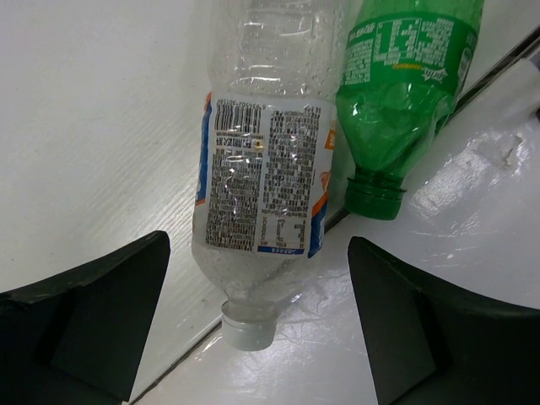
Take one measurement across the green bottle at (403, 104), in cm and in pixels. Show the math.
Actual span ≈ 5.4 cm
Edges: (339, 92), (450, 113)
Apparent span = √((450 - 339)² + (113 - 92)²) = 113 px
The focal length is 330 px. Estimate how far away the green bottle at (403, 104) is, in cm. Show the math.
Distance = focal length · actual span / apparent span = 330 · 5.4 / 113 = 15.8 cm
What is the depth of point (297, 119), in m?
0.144
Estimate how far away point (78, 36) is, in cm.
20.8
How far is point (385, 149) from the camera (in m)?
0.166
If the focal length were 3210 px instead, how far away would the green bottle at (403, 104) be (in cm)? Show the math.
Distance = focal length · actual span / apparent span = 3210 · 5.4 / 113 = 153.4 cm
